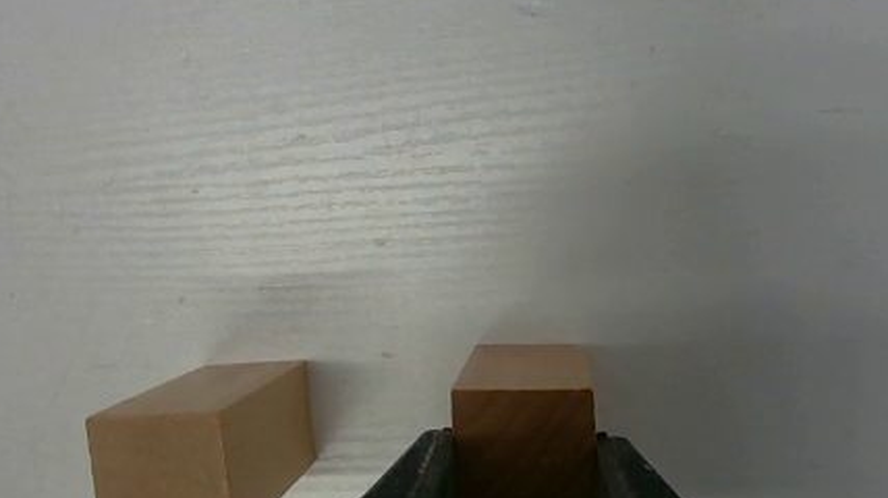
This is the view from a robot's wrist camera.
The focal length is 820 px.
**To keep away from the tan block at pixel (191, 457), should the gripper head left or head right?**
right

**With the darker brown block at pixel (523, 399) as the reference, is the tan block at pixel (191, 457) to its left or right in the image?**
left

